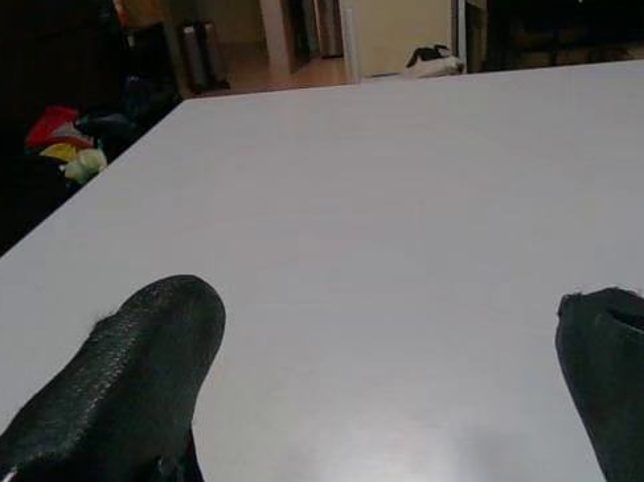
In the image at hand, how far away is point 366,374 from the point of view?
245 millimetres

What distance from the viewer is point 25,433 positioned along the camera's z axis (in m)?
0.059

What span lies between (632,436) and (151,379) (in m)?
0.069

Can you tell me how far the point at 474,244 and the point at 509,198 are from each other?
0.228 ft

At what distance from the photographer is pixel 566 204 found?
35.9 cm

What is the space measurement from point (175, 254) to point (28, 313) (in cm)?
9.5

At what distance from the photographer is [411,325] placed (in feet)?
0.884

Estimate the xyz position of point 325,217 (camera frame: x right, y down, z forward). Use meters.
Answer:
(0.003, -0.017, 0.390)

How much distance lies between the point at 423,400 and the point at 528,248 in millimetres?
136

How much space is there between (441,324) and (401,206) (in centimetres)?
13.9

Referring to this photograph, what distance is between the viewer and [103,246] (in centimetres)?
40.0

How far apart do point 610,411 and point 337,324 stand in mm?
202

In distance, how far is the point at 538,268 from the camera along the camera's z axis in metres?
0.296

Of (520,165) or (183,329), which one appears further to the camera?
(520,165)

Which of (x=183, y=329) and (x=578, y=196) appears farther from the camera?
(x=578, y=196)

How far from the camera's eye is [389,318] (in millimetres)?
277

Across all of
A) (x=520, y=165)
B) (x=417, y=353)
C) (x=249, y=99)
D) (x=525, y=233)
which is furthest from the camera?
(x=249, y=99)

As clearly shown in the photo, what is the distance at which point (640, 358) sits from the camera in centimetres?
7.2

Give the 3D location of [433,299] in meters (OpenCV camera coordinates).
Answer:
(0.060, 0.031, 0.287)

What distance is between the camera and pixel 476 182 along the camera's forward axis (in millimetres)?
409

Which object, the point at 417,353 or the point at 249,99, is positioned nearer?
the point at 417,353

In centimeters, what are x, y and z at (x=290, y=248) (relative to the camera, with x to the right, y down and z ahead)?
(-2.1, 0.5, 35.6)

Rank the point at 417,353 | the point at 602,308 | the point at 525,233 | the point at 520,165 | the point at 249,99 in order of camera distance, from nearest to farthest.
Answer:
the point at 602,308 → the point at 417,353 → the point at 525,233 → the point at 520,165 → the point at 249,99
